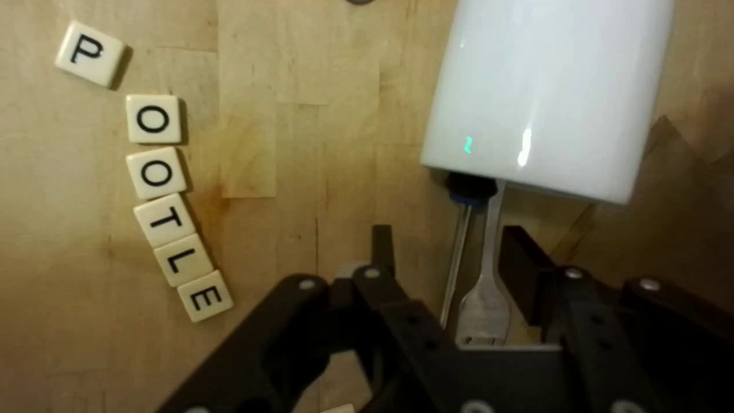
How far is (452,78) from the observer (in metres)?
0.165

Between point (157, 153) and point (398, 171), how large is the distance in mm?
105

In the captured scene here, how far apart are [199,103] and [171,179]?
3.3 centimetres

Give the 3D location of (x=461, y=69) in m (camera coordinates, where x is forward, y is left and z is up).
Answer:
(0.161, -0.036, 0.052)

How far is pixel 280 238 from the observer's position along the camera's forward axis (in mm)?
194

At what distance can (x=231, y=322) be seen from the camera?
0.194 metres

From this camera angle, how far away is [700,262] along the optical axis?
0.264 m

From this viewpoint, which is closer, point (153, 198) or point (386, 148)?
point (153, 198)

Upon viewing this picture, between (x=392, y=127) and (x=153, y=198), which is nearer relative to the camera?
(x=153, y=198)

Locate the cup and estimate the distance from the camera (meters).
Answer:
(546, 96), 0.143 meters

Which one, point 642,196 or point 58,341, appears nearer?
point 58,341

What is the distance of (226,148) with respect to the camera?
0.181 m

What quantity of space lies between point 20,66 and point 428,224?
0.585ft

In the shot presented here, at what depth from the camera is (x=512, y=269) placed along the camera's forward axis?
15.6 centimetres

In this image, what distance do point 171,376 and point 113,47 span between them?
0.140m

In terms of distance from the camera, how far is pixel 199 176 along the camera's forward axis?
18.0 centimetres

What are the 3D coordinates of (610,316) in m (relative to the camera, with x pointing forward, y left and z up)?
(0.097, -0.056, -0.025)

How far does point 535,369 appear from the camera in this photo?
89 millimetres
